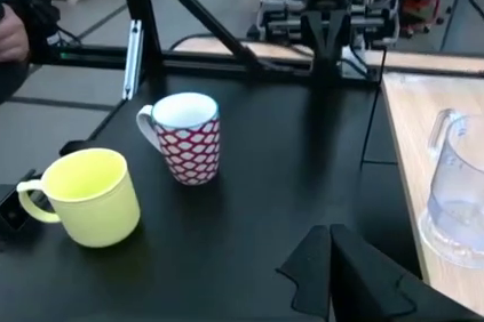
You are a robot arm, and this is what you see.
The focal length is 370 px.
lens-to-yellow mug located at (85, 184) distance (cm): 43
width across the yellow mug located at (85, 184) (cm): 13
